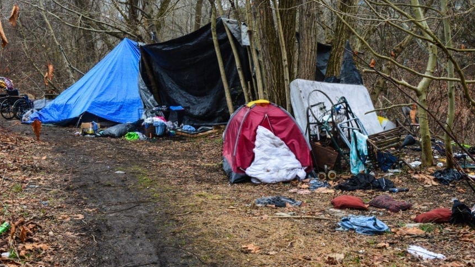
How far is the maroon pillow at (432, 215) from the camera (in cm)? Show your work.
Endpoints: (414, 218), (451, 217)
Actual size: about 38.0 cm
Size in the image = sqrt((451 - 414)^2 + (218 - 217)^2) = 37 px
Focal length: about 470 px
Depth = focal length * actual size / size in the image = 470 * 38.0 / 37 = 482.7 cm
